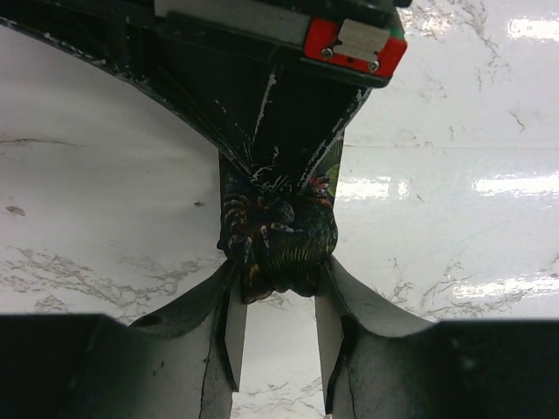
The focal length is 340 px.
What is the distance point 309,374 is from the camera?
0.206 metres

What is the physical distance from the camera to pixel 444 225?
185mm

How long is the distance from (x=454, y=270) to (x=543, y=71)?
0.361 feet

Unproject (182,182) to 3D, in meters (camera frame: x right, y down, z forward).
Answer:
(-0.046, -0.013, 0.157)

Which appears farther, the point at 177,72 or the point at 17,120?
the point at 17,120

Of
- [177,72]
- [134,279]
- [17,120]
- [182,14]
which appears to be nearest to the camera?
[182,14]

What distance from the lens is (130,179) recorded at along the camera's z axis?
153 millimetres

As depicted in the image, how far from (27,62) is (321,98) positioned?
0.118 metres

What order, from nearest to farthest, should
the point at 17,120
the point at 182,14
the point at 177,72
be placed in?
the point at 182,14, the point at 177,72, the point at 17,120

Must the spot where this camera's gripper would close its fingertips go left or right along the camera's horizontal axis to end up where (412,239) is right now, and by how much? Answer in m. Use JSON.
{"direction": "right", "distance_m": 0.071}

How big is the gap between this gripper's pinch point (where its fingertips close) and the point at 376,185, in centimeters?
6.1

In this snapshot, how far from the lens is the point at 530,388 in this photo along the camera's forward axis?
0.102 ft

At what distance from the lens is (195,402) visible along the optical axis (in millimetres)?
65

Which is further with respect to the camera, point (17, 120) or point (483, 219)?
point (483, 219)

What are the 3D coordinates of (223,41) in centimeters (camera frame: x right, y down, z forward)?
(-1.3, -3.4, 6.9)

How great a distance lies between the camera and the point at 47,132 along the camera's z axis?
0.142m

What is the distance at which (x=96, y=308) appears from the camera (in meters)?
0.172

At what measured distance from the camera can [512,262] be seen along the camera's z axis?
20.1 cm

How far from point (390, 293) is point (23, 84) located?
200 mm

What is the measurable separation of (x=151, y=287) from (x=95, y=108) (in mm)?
87

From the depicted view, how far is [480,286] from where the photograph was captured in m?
0.203

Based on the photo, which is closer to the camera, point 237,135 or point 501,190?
point 237,135

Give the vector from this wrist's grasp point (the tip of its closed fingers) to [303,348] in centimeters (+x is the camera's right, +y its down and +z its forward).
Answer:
(1.3, 6.1, 5.0)

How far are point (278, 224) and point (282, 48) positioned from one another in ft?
0.218

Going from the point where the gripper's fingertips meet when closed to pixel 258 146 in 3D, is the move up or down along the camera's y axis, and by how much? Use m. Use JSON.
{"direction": "up", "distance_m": 0.041}

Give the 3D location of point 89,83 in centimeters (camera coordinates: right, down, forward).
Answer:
(-7.9, -5.2, 13.8)

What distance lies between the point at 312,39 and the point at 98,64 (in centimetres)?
5.5
